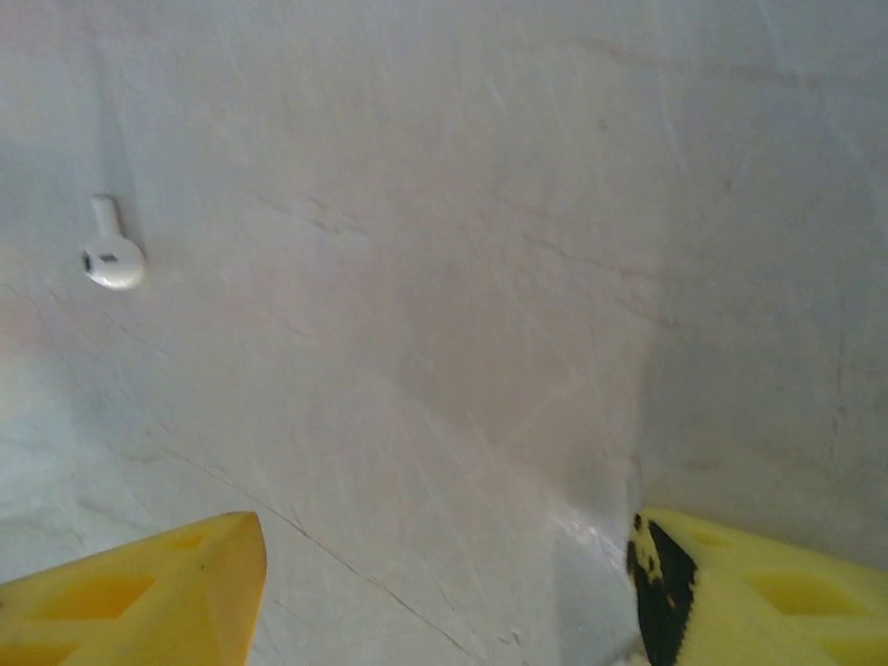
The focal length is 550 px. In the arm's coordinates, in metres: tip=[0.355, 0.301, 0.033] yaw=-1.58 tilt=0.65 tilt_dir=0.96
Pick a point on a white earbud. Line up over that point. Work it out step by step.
White earbud: at (113, 257)
Going straight down, the gripper lands at: (497, 500)
Gap right in the image ≈ -0.123 m
Gap up in the image ≈ 0.052 m
Image right, in the arm's axes = (cos(yaw), sin(yaw)) = (cos(-1.58), sin(-1.58)) = (-0.009, -1.000)
Image up, in the arm's axes = (-sin(yaw), cos(yaw)) = (1.000, -0.009)
Move = gap right × image right + gap up × image up = -0.123 × (-0.009, -1.000) + 0.052 × (1.000, -0.009) = (0.053, 0.123) m
Target = tip + move = (0.355, 0.301) + (0.053, 0.123) = (0.408, 0.424) m
Distance to move = √(0.053² + 0.123²) = 0.134 m
Lined up already (within 0.02 m)? 0.134 ≥ 0.02, so no
